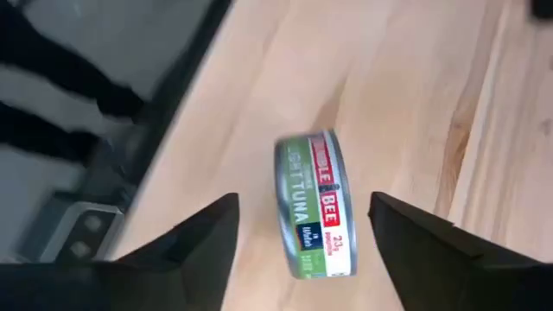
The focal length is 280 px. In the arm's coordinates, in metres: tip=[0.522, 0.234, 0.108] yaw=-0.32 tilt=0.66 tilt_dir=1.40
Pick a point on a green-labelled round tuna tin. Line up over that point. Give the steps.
Green-labelled round tuna tin: pixel (315, 205)
Where the gripper would land: (308, 209)
Offset right in the picture ≈ 0.003 m
Offset up in the picture ≈ 0.002 m
Picture right, in the arm's axes = (cos(yaw), sin(yaw)) = (cos(-0.32), sin(-0.32)) = (0.949, -0.315)
Picture up, in the arm's axes = (-sin(yaw), cos(yaw)) = (0.315, 0.949)
Move = offset right × picture right + offset up × picture up = 0.003 × (0.949, -0.315) + 0.002 × (0.315, 0.949) = (0.003, 0.001) m
Goal = tip + move = (0.522, 0.234) + (0.003, 0.001) = (0.525, 0.235) m
Length of the move = √(0.003² + 0.001²) = 0.003 m
Lined up already (within 0.02 m)? 0.003 < 0.02, so yes
